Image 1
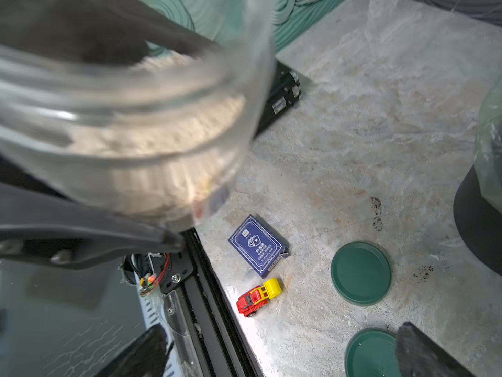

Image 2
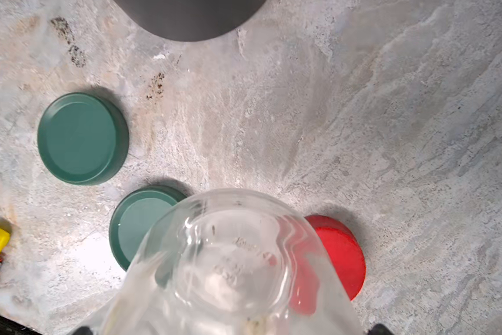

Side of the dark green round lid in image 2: left.
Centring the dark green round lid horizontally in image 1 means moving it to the left.
